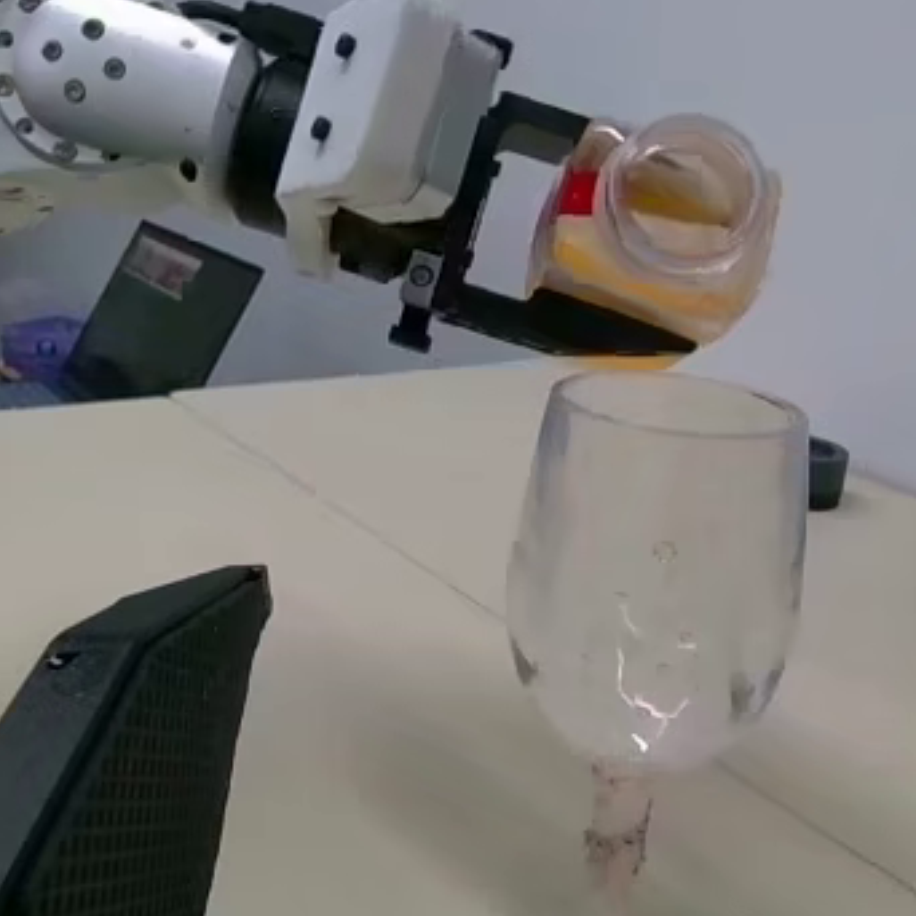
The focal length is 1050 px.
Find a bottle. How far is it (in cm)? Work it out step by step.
Location: (657, 215)
Opposite edges: (556, 184), (771, 252)
Size in pixels = √((771 − 556)² + (252 − 184)²) = 225 px
Actual size ≈ 5.7 cm
Distance from the camera = focal length × actual size / size in pixels = 1050 × 5.7 / 225 = 26.6 cm
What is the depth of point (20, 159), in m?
0.27
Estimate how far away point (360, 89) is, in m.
0.23
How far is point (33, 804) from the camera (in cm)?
6.1
